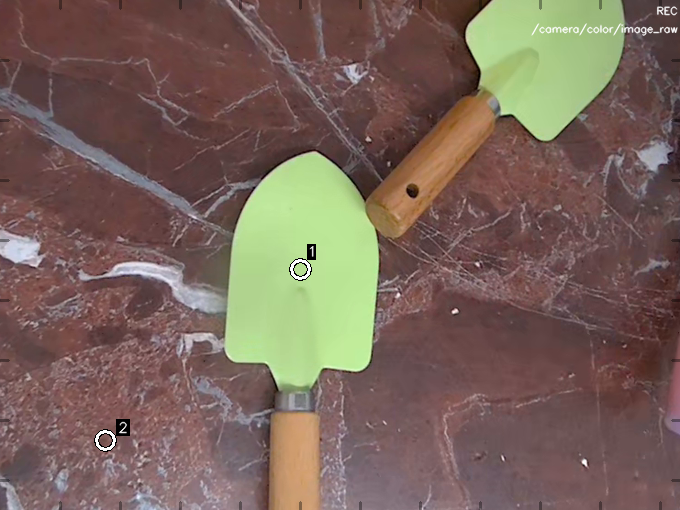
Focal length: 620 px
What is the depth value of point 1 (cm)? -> about 29.7cm
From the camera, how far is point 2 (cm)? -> about 27.6cm
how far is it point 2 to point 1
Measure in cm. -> about 11.4cm
